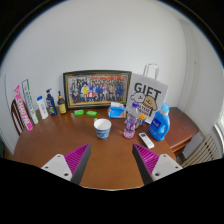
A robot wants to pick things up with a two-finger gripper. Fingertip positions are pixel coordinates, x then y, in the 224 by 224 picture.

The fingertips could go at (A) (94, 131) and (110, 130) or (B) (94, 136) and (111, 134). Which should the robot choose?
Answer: A

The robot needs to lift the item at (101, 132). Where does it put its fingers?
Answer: [[94, 132], [111, 131]]

